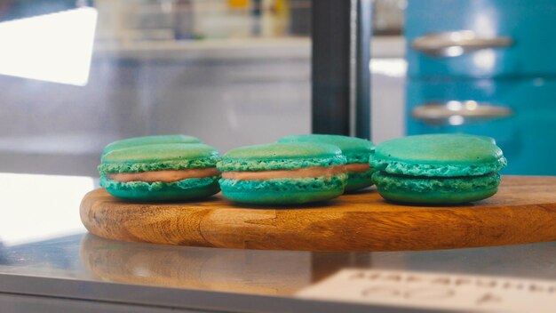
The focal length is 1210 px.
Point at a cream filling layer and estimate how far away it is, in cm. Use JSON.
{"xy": [285, 173], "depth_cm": 43.7}
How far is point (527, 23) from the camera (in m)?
1.075
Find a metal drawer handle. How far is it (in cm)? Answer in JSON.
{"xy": [456, 44], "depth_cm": 109.4}
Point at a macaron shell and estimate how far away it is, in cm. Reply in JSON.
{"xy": [439, 156], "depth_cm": 44.2}
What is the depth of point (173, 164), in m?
0.455
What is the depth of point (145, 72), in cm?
124.8
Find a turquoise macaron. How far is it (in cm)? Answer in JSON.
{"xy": [437, 168], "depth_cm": 44.0}
